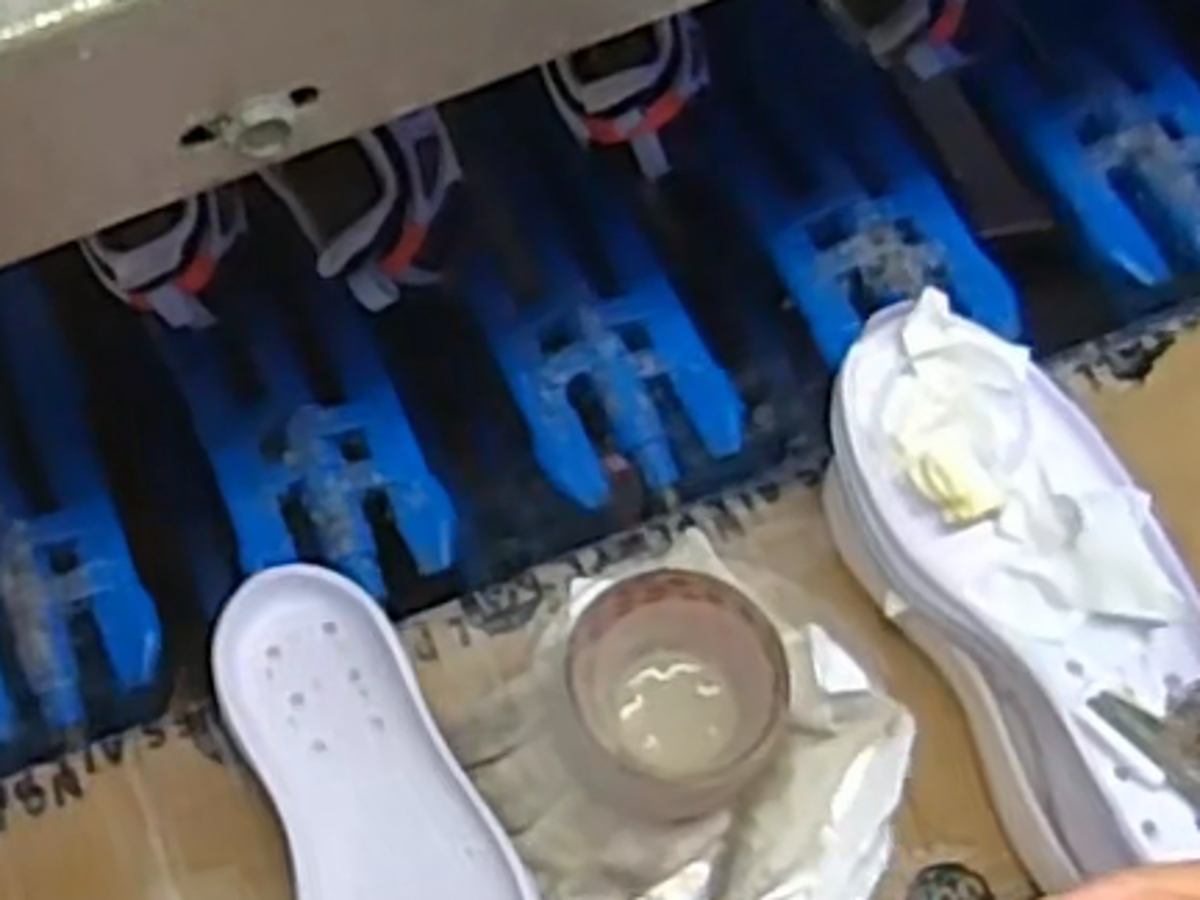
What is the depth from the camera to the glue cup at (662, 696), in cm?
59.9
